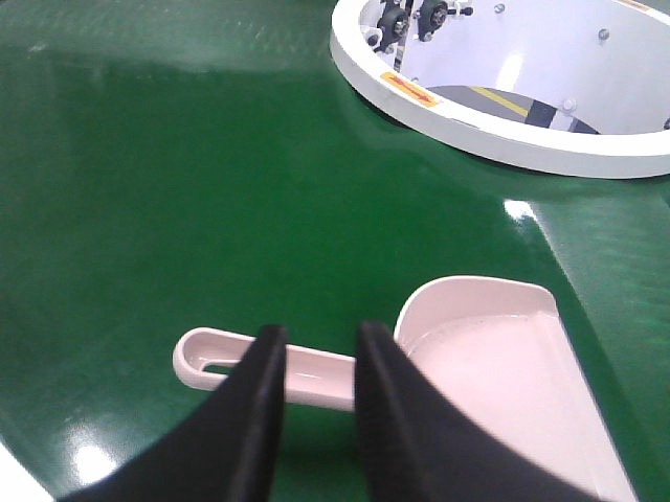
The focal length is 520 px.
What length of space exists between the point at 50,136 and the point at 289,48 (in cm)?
35.0

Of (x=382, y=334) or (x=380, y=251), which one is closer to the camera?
(x=382, y=334)

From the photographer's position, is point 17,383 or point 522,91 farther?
point 522,91

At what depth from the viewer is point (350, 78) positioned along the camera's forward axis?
2.186ft

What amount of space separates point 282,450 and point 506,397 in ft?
0.53

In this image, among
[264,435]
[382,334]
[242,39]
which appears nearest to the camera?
[264,435]

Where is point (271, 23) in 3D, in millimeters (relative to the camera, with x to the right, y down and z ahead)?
(-73, -316, 799)

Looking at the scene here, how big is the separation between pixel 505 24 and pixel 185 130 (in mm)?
733

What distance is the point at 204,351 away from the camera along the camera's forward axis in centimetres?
27.6

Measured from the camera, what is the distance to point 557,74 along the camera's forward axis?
1013 mm

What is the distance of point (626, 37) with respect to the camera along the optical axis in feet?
3.04

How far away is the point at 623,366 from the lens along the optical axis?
39.8 centimetres

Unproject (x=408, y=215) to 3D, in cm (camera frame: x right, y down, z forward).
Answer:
(8.7, -1.3, 50.3)

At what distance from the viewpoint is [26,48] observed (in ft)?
2.19

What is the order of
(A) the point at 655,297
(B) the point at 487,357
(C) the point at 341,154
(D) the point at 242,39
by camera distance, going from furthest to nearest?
(D) the point at 242,39 > (C) the point at 341,154 > (A) the point at 655,297 > (B) the point at 487,357

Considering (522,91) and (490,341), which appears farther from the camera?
(522,91)

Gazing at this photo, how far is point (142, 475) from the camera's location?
63mm

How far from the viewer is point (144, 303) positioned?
1.310 ft

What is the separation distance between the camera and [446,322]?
0.40 m

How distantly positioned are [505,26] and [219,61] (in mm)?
614

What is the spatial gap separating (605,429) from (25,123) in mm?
595

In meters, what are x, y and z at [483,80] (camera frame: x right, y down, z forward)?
(0.332, -0.303, 1.052)

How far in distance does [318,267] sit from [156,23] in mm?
517
